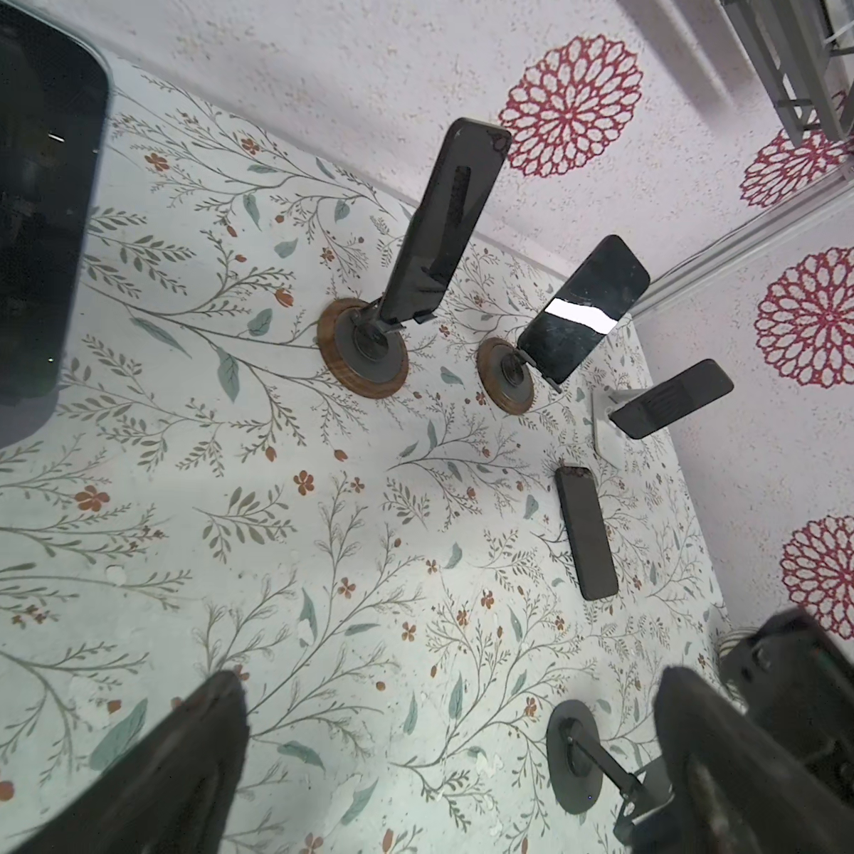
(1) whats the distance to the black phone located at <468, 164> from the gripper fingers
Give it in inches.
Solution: 12.3 in
